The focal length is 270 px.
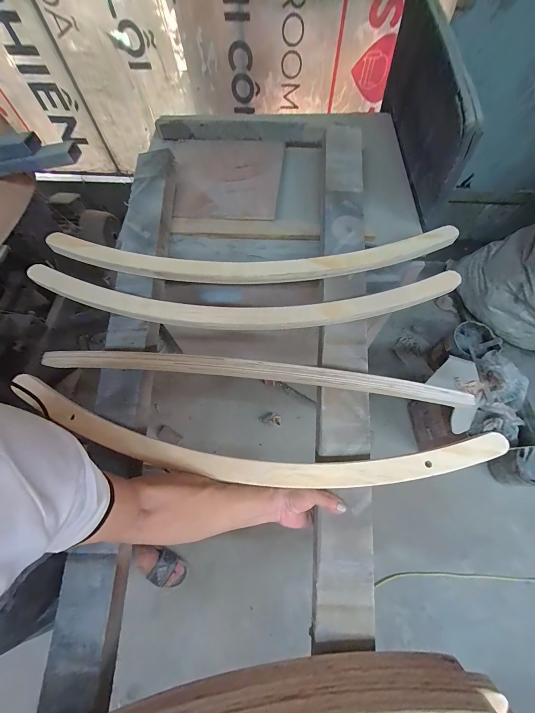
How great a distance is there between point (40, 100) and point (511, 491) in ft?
10.49

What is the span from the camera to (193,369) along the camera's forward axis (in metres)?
0.47

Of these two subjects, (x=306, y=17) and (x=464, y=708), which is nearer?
(x=464, y=708)

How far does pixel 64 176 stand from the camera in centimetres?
159.0

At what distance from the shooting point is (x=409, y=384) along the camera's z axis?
495 millimetres

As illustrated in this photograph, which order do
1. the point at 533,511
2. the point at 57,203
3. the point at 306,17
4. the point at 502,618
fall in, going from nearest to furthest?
the point at 306,17 → the point at 502,618 → the point at 533,511 → the point at 57,203

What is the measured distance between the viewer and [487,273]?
1.32 metres

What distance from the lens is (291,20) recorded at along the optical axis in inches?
32.63

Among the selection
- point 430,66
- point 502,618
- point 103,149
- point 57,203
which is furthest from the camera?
point 103,149

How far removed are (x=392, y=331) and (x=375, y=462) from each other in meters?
1.22

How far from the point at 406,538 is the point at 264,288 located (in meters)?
1.09

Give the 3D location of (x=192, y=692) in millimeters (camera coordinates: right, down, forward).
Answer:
(-104, 464, 378)

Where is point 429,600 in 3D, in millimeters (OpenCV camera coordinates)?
(597, 897, 1008)

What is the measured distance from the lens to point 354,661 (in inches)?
15.32

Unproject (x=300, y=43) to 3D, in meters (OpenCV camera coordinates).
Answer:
(0.108, -1.018, 0.892)

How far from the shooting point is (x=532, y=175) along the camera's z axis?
4.165 ft

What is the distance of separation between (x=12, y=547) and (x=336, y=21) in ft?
4.74

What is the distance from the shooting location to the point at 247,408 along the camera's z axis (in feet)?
4.29

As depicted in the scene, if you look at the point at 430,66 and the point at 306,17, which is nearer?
the point at 430,66

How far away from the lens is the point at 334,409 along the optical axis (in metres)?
0.51

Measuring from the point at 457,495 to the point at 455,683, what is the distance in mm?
880

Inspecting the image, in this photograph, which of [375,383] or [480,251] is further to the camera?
[480,251]

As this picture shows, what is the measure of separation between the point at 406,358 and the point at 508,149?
970 millimetres
